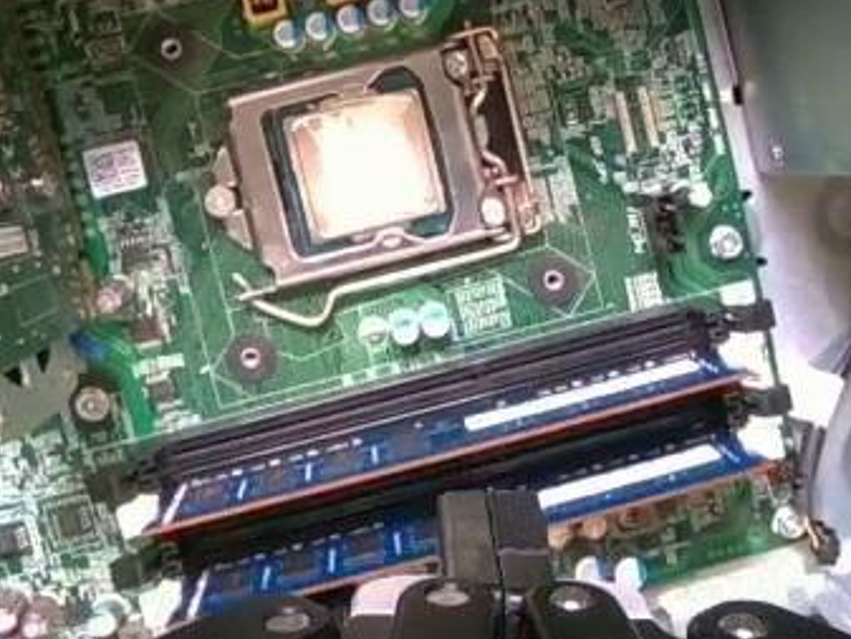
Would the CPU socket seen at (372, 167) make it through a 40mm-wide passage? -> No
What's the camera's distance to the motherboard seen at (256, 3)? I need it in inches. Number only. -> 9.0
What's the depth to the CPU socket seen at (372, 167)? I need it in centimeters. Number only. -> 23.4
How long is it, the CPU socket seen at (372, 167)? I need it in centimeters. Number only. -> 7.4
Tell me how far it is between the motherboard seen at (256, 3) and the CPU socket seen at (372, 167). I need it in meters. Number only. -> 0.046
